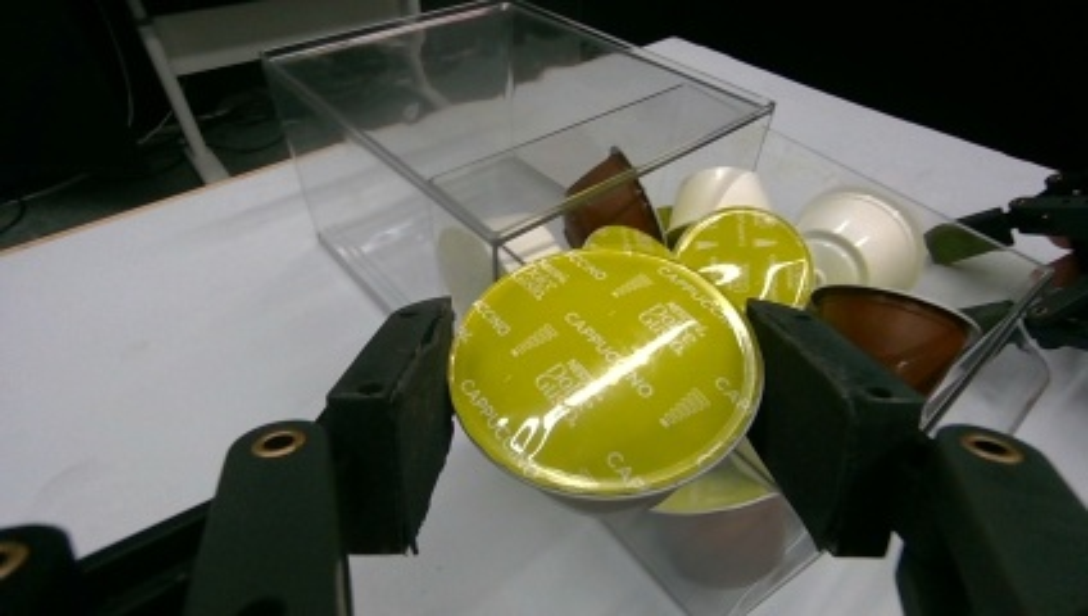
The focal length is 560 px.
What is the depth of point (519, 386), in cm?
8.8
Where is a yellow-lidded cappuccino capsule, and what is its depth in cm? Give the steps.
Location: (606, 373)
Endpoints: (450, 374), (760, 374)
Size in the image = 760 − 450 = 310 px
Physical size ≈ 4.9 cm
Depth = focal length × physical size / size in the image = 560 × 4.9 / 310 = 8.9 cm
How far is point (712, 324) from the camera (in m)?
0.094
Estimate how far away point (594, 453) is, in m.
0.080
